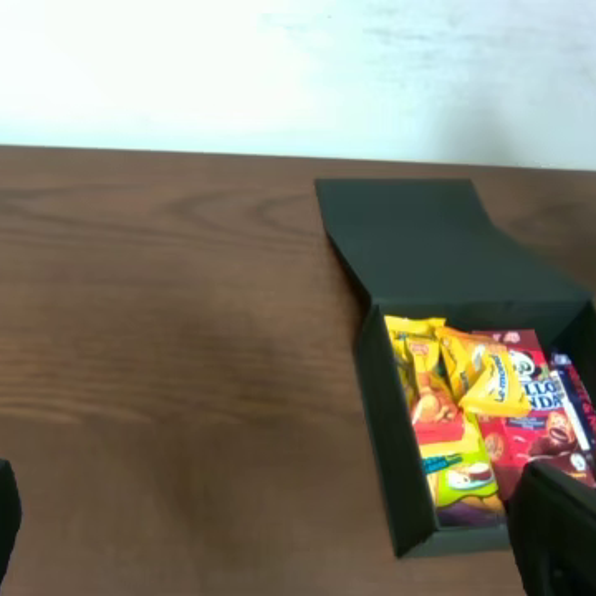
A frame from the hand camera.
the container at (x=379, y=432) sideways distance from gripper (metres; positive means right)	0.10
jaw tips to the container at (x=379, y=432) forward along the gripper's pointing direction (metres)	0.27
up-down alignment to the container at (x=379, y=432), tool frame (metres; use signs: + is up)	-0.22
